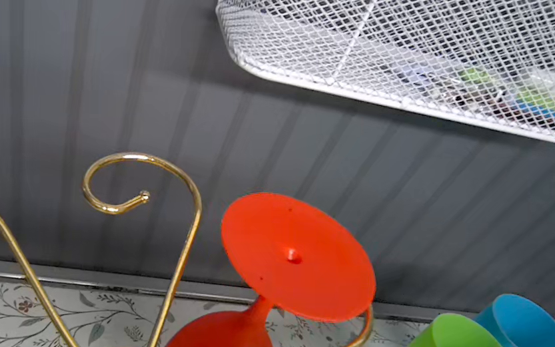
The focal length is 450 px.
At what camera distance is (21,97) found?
41.2 cm

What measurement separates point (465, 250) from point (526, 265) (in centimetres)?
11.9

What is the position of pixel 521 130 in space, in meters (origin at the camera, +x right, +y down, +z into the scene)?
(0.169, -0.023, 0.407)

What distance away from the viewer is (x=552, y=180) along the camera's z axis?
0.679 meters

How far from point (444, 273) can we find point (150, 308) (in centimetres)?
45.3

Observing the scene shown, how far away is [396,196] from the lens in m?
0.633

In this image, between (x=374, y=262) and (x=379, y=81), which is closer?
(x=379, y=81)

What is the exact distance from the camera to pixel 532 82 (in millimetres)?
467

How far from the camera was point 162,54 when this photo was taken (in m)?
0.433

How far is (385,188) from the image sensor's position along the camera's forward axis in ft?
2.032

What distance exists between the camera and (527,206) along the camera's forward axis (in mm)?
701

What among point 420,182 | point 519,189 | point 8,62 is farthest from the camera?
point 519,189

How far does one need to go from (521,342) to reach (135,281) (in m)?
0.468

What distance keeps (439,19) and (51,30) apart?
314mm

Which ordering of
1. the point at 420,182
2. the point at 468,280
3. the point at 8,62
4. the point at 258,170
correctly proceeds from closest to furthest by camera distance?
the point at 8,62 → the point at 258,170 → the point at 420,182 → the point at 468,280

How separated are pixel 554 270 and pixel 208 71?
2.115ft

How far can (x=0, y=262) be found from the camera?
1.671ft

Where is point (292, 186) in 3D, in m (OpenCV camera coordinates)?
(0.013, 0.017, 0.579)

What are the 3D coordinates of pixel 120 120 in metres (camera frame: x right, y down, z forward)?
(-0.163, -0.054, 0.460)

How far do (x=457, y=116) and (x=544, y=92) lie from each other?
0.113 meters

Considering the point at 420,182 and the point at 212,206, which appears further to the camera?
the point at 420,182

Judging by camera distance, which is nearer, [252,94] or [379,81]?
[379,81]

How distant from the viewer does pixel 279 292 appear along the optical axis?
0.651 ft
